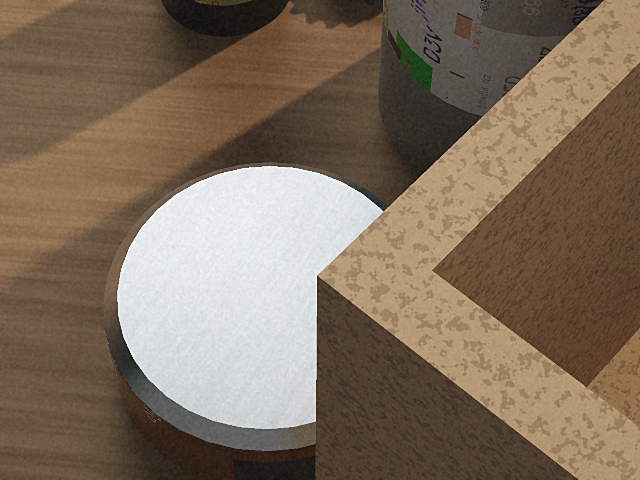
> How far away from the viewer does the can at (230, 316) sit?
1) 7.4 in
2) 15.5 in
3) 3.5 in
2)
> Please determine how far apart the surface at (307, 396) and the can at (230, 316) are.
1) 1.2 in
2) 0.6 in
1)
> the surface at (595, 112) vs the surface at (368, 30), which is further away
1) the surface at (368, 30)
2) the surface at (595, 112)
1)
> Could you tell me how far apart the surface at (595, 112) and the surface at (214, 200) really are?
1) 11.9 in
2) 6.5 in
2)
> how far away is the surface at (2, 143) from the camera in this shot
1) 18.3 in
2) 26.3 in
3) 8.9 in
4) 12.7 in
1)
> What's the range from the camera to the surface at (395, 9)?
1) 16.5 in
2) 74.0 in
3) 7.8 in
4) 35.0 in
1)
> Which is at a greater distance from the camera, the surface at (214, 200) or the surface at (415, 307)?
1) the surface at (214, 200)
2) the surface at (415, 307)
1)
